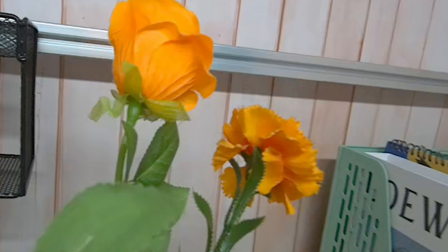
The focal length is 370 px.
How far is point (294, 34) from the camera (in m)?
0.507
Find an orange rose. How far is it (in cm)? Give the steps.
Position in the image: (157, 40)
Edge pixels: (114, 60), (212, 49)
Apparent span = sqrt((212 - 114)**2 + (60 - 49)**2) = 99 px
Physical span ~ 5.5 cm
Depth = focal length * physical span / apparent span = 370 * 5.5 / 99 = 20.6 cm
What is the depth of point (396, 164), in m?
0.430
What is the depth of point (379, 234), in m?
0.439
